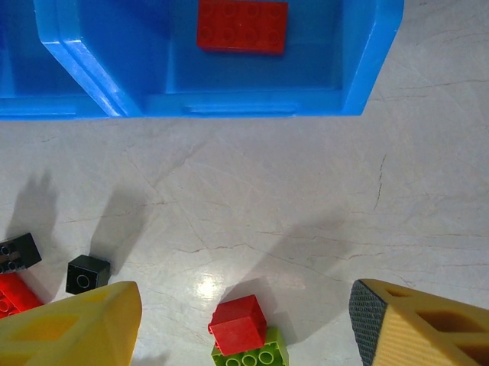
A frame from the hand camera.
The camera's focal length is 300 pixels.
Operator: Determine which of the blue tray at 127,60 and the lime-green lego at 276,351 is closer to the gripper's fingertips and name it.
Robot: the blue tray
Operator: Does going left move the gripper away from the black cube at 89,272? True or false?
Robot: false
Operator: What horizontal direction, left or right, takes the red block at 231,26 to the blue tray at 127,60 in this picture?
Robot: left
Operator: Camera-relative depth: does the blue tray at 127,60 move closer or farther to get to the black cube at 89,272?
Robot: farther
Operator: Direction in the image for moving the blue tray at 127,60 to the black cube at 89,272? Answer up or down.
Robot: down
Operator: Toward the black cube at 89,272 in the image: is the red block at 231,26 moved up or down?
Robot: down
